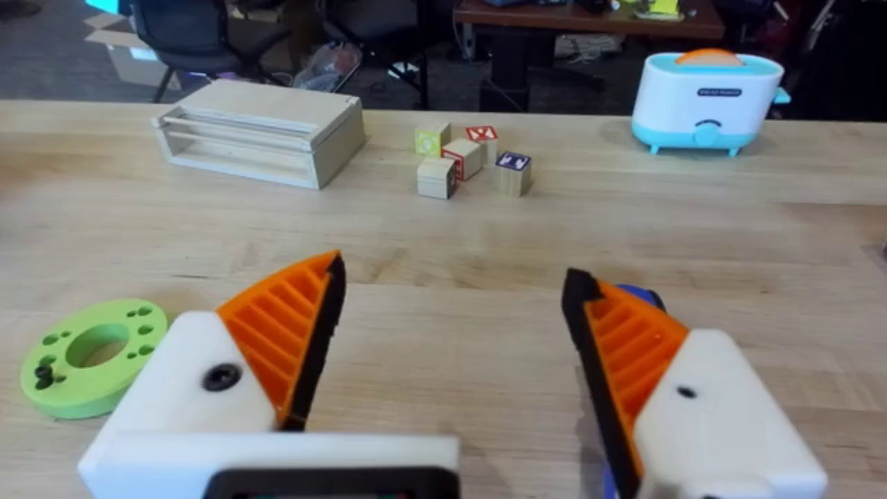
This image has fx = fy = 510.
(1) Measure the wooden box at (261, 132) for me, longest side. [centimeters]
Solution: 20.9 centimeters
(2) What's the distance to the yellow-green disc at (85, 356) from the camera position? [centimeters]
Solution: 34.4 centimeters
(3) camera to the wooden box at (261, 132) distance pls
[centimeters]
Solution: 52.3 centimeters
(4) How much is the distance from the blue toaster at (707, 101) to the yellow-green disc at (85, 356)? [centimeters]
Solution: 57.7 centimeters
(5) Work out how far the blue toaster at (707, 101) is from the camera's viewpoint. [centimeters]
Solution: 50.9 centimeters
